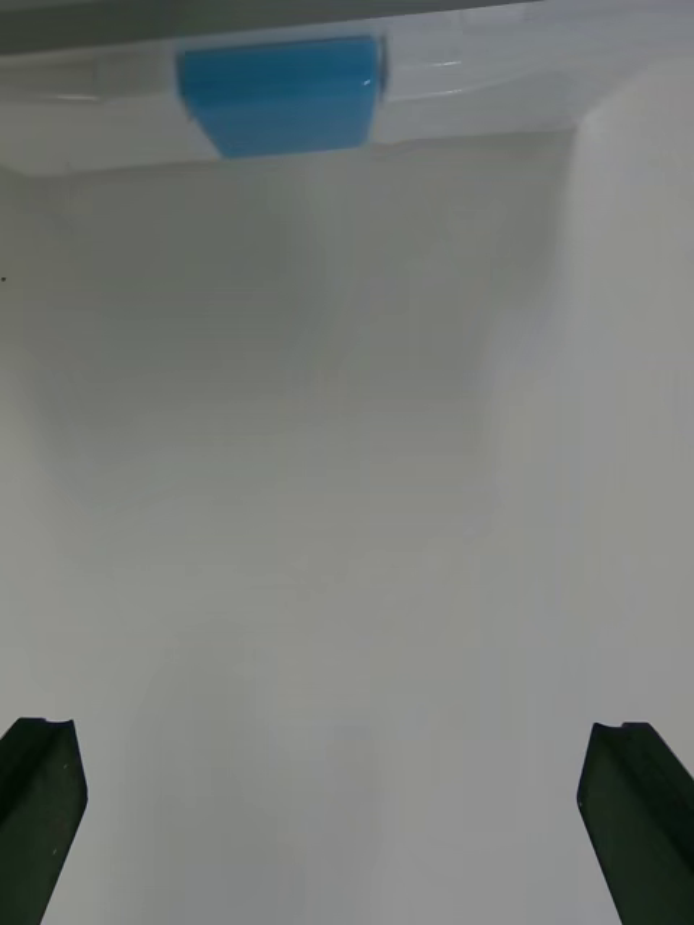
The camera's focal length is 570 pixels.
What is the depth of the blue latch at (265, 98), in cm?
14.3
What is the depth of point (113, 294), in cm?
24.1
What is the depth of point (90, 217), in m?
0.235
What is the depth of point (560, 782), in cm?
28.3
